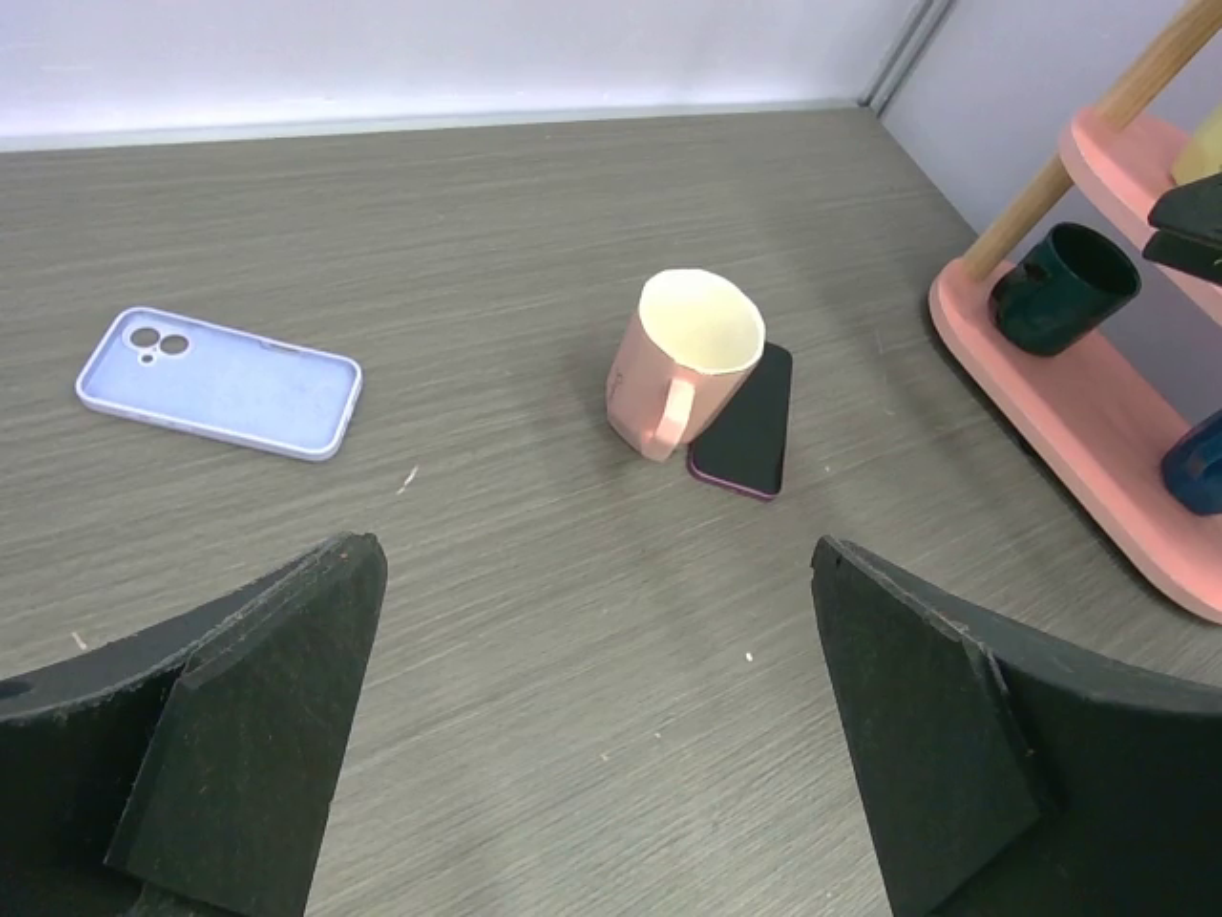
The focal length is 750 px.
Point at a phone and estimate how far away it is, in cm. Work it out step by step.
Location: (167, 371)
Edge pixels: (94, 351), (349, 415)
Size in pixels = sqrt((349 - 94)**2 + (415 - 351)**2) = 263 px
Real size ~ 15.3 cm
Distance from the camera = focal length * real size / size in pixels = 750 * 15.3 / 263 = 43.6 cm
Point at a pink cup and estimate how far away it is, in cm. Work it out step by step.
Location: (694, 342)
Edge pixels: (617, 430), (732, 284)
Size in pixels = sqrt((732 - 617)**2 + (430 - 284)**2) = 186 px
Real size ~ 12.0 cm
Distance from the camera = focal length * real size / size in pixels = 750 * 12.0 / 186 = 48.4 cm
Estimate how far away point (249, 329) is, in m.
0.489
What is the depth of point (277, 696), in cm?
10.2
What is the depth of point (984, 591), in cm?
54.9
